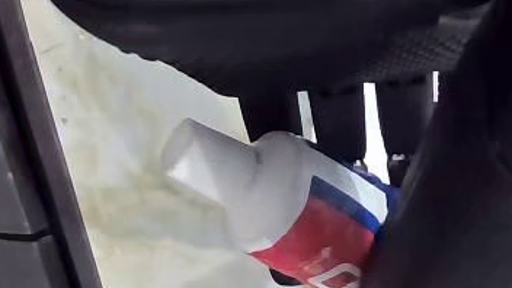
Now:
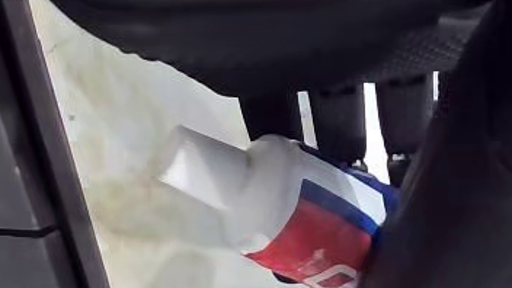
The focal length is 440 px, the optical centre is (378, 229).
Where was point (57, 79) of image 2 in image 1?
[49, 82]
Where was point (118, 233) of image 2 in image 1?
[112, 237]
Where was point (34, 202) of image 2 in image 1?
[26, 207]
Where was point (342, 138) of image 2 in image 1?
moved
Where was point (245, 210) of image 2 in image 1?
moved
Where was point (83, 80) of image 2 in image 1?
[77, 84]
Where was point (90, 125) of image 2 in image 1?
[84, 129]
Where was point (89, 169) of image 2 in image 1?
[83, 173]
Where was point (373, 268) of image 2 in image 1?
on the gripper
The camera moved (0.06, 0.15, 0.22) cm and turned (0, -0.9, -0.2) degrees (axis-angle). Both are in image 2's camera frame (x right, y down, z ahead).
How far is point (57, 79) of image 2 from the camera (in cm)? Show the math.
Same point in image 1: (49, 82)
Lens distortion: small
Corrected for the turn = (49, 82) rotated by (0, 0.9, 0.2) degrees = (60, 83)
Parallax in y = 83 − 79 = 4 px, too small to triangulate
Depth by eye ≈ 23.0 cm
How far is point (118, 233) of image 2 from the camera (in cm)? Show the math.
Same point in image 1: (112, 237)
Lens distortion: small
Corrected for the turn = (112, 237) rotated by (0, 0.9, 0.2) degrees = (121, 236)
Parallax in x = 121 − 118 = 3 px, too small to triangulate
Depth by eye ≈ 25.7 cm
